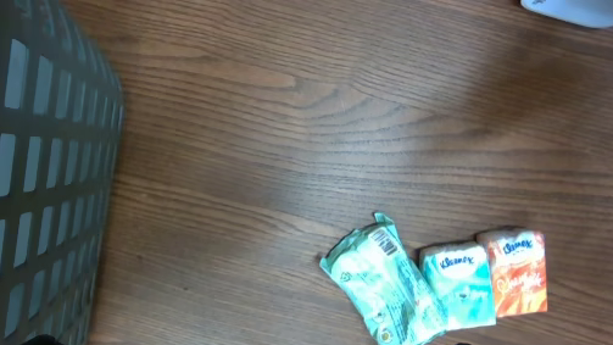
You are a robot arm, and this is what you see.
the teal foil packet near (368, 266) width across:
64 millimetres
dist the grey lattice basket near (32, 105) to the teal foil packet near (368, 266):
288 millimetres
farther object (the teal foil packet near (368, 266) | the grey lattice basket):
the teal foil packet
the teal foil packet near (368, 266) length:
116 millimetres
